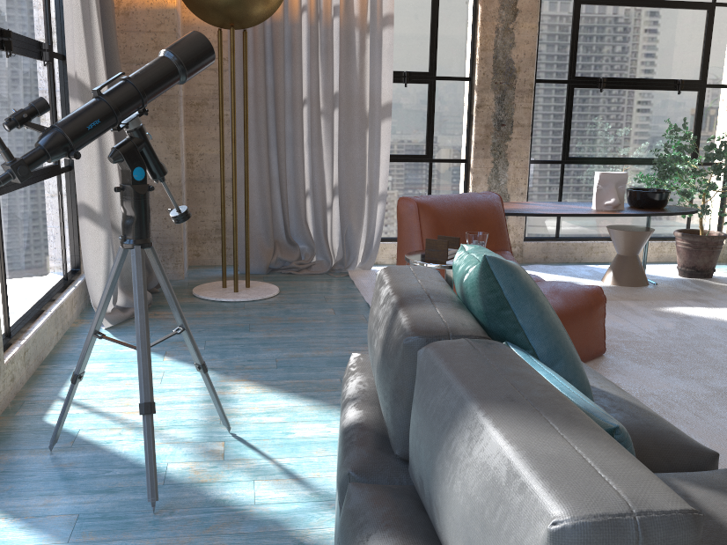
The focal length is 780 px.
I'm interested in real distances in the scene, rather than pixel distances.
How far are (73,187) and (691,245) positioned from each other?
430 cm

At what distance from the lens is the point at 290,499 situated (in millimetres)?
2378

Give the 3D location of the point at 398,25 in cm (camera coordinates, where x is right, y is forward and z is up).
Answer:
(26, 591, 186)

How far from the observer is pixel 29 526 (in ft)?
7.19

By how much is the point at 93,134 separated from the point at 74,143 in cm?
7

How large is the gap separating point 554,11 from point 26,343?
15.1ft

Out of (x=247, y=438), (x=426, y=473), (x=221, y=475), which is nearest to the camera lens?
(x=426, y=473)

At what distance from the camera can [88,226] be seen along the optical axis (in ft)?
13.3

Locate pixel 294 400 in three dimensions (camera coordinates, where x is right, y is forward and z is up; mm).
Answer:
(-285, 3210, -527)

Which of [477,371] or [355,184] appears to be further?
[355,184]

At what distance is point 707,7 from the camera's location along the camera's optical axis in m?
6.24

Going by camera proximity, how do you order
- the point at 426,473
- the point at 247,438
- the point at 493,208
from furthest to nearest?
the point at 493,208 → the point at 247,438 → the point at 426,473

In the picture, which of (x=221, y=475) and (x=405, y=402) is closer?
(x=405, y=402)

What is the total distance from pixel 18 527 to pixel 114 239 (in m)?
2.33

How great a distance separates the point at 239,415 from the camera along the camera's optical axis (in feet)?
9.96

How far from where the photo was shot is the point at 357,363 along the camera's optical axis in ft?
8.37

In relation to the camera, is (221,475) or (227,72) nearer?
(221,475)

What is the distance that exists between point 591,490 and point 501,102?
210 inches

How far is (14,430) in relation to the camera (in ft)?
9.34

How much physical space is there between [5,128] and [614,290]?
4.23 metres

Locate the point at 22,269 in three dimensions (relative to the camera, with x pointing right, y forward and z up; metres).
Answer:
(-1.57, 3.58, 0.01)

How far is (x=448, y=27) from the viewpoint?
5.97 metres

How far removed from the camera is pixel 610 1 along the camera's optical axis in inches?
241
